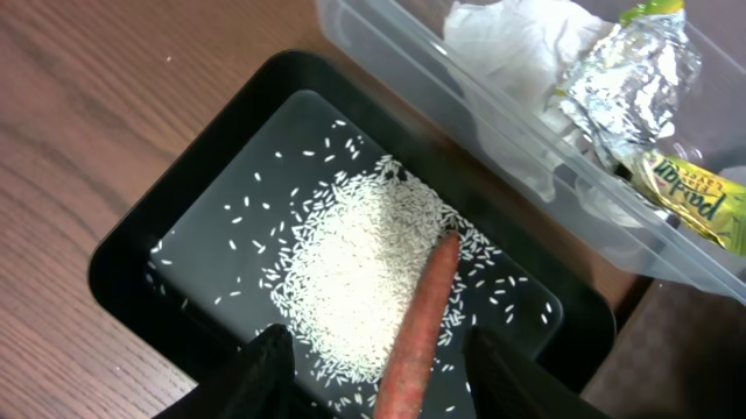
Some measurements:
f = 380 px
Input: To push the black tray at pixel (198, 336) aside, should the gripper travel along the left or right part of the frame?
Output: left
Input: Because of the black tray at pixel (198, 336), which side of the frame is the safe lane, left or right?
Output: right
